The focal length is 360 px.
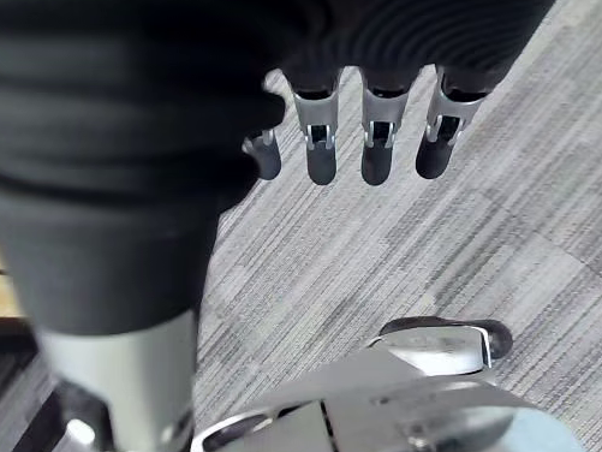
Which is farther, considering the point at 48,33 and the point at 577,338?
the point at 577,338

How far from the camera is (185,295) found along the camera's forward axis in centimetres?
6.3

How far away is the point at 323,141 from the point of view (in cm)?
17.7

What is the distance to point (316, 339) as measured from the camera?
24.37 inches

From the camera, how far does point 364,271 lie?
0.610 metres

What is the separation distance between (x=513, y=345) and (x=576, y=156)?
0.288 metres

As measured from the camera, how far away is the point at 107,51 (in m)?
0.042

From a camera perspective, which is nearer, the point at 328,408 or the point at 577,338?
the point at 328,408

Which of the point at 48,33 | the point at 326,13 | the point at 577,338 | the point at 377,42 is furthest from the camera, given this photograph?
the point at 577,338

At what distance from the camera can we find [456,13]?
0.077 metres

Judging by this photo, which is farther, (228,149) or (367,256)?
(367,256)

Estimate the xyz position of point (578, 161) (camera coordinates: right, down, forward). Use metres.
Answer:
(0.401, -0.093, 0.517)

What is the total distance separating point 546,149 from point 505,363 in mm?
321

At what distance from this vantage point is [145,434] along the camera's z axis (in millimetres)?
69

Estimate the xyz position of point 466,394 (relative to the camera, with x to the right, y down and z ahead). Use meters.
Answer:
(0.035, 0.036, 0.075)

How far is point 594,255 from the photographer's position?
0.484 metres

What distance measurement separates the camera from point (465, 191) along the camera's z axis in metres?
0.571

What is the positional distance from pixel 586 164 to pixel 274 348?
56.9 cm

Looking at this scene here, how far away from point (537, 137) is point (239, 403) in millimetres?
665

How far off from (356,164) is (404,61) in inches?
22.67

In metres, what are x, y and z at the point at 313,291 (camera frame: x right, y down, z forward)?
(0.022, 0.117, 0.640)

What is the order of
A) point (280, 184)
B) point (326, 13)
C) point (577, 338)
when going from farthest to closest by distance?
point (280, 184) > point (577, 338) > point (326, 13)
